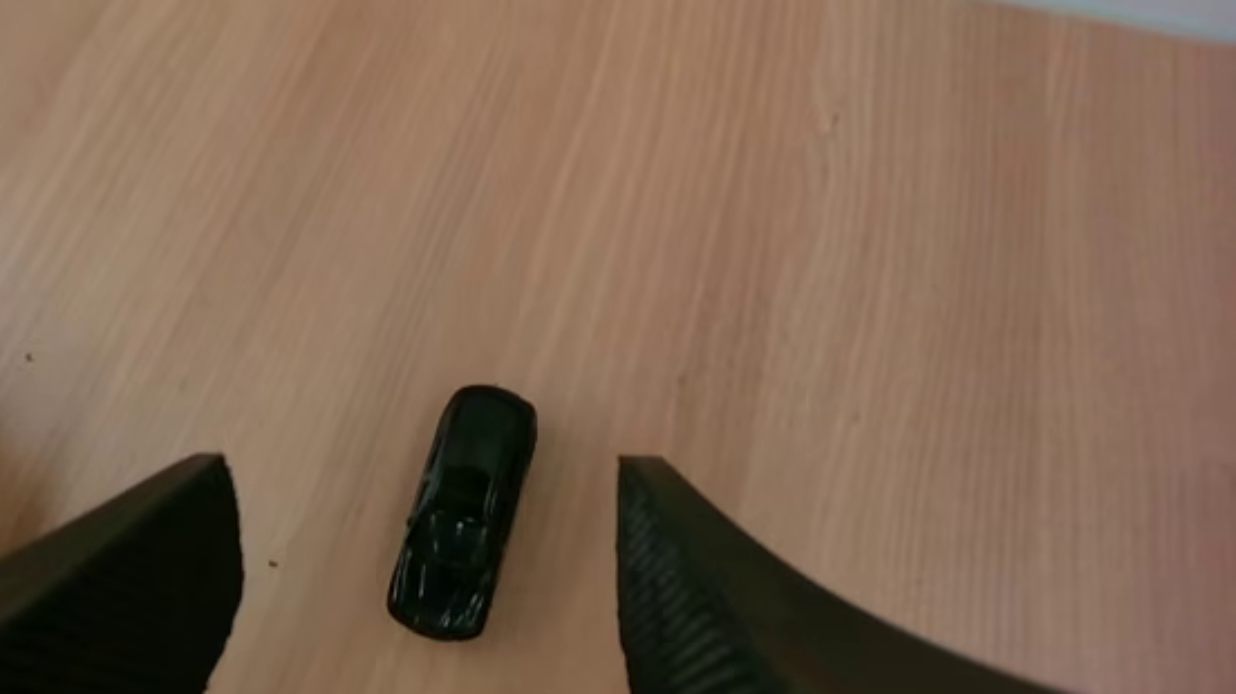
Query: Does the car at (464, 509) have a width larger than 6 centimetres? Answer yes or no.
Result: no
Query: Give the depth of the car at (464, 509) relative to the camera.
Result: 230 millimetres
